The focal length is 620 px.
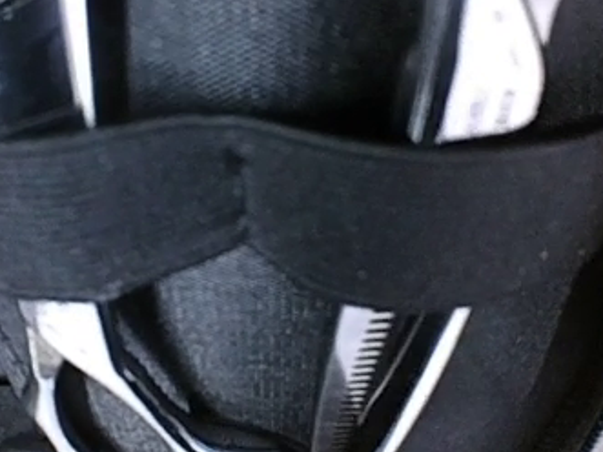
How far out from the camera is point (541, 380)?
84mm

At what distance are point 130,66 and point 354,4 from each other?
0.020 m

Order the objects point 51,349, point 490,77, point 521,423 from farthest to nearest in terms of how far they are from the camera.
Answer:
point 521,423 > point 51,349 > point 490,77

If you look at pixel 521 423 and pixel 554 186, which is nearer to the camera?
pixel 554 186

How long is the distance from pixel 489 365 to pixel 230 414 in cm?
3.7

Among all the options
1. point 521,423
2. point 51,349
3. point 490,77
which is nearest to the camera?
point 490,77

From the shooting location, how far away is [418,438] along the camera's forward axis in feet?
0.300

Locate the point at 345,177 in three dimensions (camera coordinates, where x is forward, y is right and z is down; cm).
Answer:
(5.1, 0.4, -0.4)

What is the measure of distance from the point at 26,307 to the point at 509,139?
54mm

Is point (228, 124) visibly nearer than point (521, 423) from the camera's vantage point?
Yes

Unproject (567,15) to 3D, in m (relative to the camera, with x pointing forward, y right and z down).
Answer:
(0.049, 0.024, -0.018)

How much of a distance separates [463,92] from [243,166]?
0.020 m

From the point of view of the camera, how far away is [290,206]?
0.180 feet

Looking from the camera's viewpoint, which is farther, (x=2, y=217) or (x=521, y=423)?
(x=521, y=423)

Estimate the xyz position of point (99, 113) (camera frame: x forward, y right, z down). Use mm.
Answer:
(51, -17, -9)

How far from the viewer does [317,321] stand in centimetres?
7.2

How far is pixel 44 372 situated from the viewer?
7.5cm

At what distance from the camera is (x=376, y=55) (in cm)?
5.0

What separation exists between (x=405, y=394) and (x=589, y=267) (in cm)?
2.9

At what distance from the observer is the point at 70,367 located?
0.248 feet

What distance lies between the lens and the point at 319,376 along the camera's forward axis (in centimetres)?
7.8

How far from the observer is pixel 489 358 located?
3.12 inches

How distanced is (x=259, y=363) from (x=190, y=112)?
38mm
